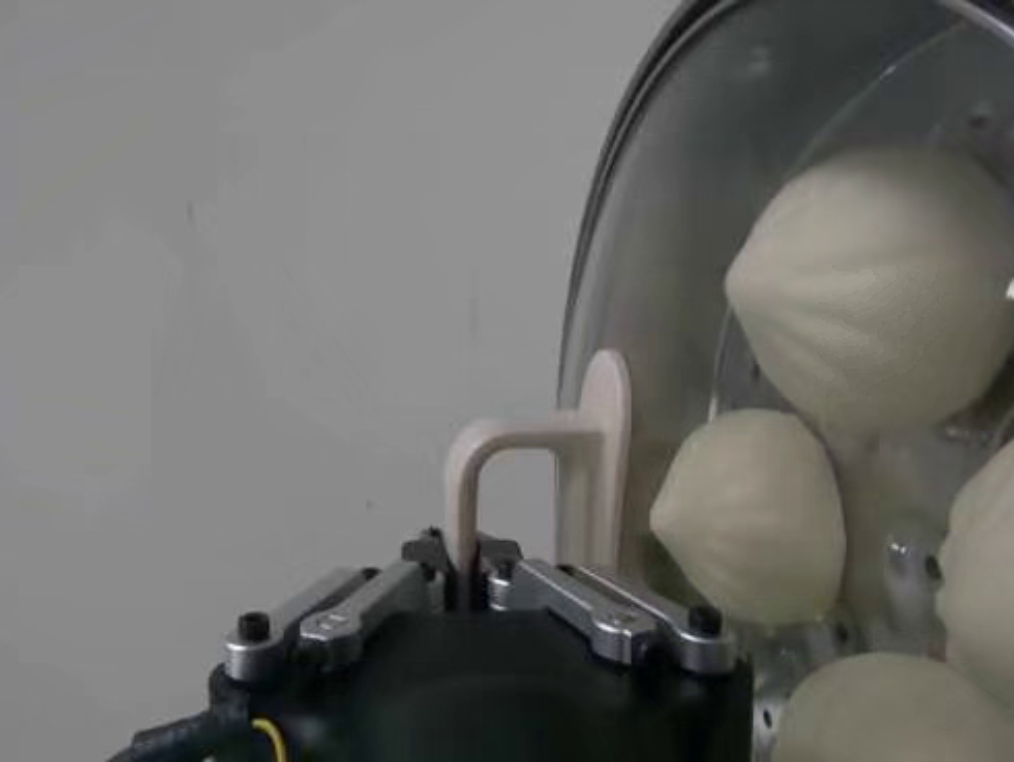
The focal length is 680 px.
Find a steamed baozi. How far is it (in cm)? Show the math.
Pixel: (878, 264)
Edges: (875, 150), (875, 427)
Size in the image = 427 - 150 = 277 px
True size ~ 7.2 cm
Distance from the camera = focal length * true size / size in the image = 680 * 7.2 / 277 = 17.7 cm
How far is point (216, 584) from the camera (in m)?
0.53
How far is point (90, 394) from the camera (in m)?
0.52
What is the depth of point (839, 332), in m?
0.17
